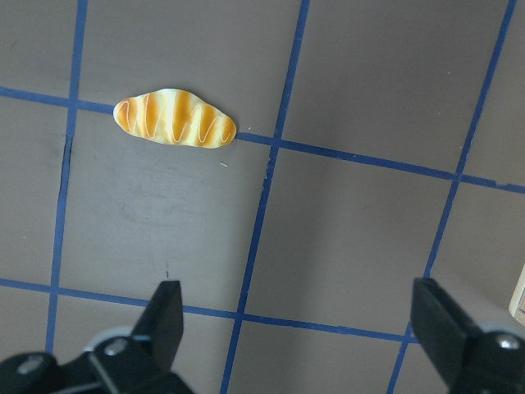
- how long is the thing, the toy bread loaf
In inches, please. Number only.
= 5.1
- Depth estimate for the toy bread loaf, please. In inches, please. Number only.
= 16.3
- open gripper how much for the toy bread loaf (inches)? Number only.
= 2.3
